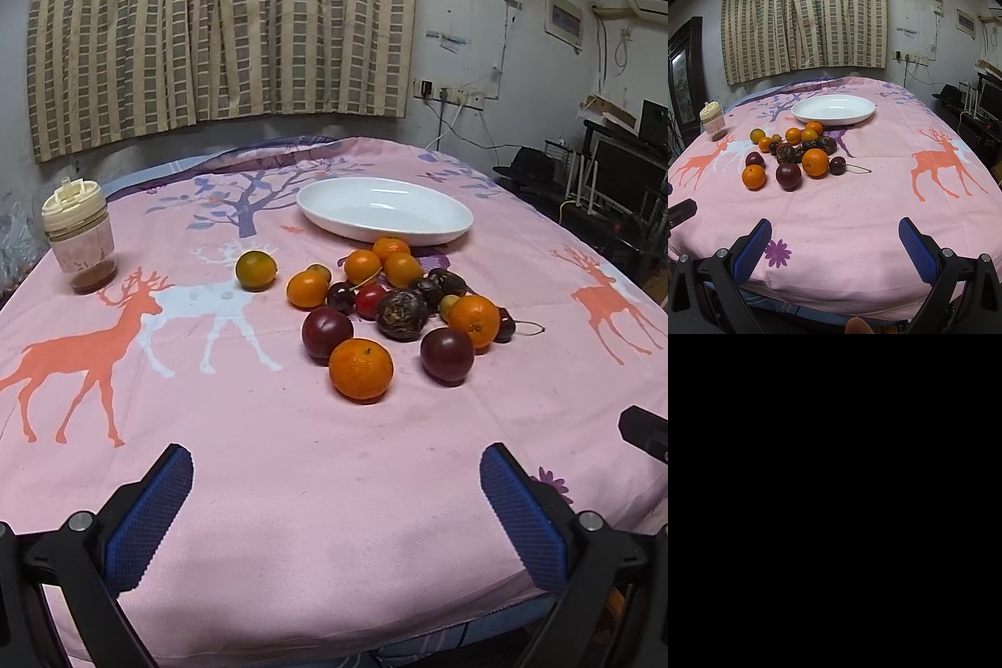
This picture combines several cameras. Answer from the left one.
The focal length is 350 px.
Depth of the greenish orange at (256,270) minus depth of the pink deer-print cloth at (285,488)?
Answer:
around 6.0 inches
Who is nearer to the camera, the lidded jar at (79,234) or the spot at (320,320)?
Answer:
the spot at (320,320)
What's the depth to the spot at (245,294)?
Answer:
around 13.4 inches
Depth of the spot at (204,65) from the viewer?
Answer:
around 33.4 inches
Give me the depth of the spot at (346,133).
Answer:
around 48.2 inches
The pink deer-print cloth at (285,488) and the lidded jar at (79,234): distance?
Answer:
around 13.3 inches
Is the spot at (207,240) more remote from the camera than the spot at (455,585)? True or false?
Answer:
true
The spot at (412,68) — depth?
Answer:
around 42.4 inches
